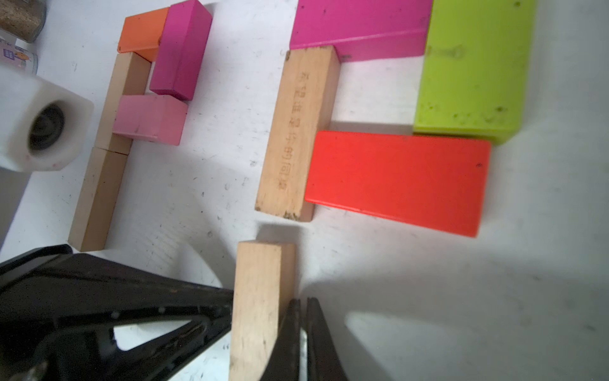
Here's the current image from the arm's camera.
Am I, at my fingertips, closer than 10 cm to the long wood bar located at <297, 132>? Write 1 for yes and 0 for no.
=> 1
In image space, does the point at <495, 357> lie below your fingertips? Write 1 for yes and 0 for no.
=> 1
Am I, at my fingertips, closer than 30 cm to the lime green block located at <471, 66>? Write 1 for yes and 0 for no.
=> 1
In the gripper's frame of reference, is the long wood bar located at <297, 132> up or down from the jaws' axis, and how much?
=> 6.5 cm up
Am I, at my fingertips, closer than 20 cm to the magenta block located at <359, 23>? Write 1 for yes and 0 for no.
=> 1
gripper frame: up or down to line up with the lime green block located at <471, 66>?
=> up
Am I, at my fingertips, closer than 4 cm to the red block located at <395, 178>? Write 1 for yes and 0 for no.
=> 0
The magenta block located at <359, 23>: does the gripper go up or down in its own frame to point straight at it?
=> up
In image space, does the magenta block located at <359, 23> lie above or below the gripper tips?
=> above
